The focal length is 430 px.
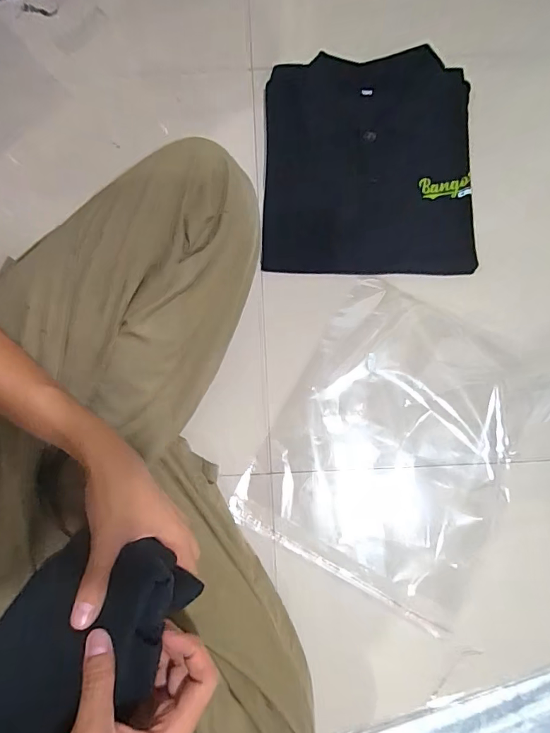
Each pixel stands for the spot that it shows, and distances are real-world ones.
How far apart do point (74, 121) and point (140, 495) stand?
647mm

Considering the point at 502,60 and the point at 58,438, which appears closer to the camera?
the point at 58,438

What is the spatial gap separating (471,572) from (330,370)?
0.956ft

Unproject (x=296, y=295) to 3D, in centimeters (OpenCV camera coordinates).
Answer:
(2.8, -8.9, 58.9)

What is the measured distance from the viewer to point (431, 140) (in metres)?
0.642

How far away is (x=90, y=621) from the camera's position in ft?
0.964

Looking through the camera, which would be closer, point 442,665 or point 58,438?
point 58,438

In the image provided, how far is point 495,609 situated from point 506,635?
3.0cm

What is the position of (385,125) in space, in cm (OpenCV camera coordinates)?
(15.6, -33.9, 65.5)

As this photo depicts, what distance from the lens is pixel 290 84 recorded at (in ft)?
2.194

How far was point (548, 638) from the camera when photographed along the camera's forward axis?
485 mm

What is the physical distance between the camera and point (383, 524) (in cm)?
50.5

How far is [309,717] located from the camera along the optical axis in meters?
0.385

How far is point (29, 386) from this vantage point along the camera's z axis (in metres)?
0.327

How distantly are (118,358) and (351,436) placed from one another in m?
0.289

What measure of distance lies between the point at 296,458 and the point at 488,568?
260mm

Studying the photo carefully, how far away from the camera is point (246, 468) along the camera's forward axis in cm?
52.7

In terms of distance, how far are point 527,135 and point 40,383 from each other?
0.749m

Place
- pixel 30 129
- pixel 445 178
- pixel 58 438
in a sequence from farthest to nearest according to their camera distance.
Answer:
1. pixel 30 129
2. pixel 445 178
3. pixel 58 438

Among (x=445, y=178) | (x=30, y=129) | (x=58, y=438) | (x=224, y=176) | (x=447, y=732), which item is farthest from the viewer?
(x=30, y=129)

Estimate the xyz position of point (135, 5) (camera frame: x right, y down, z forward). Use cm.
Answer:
(-21.3, -53.8, 69.6)

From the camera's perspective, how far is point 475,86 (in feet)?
2.229
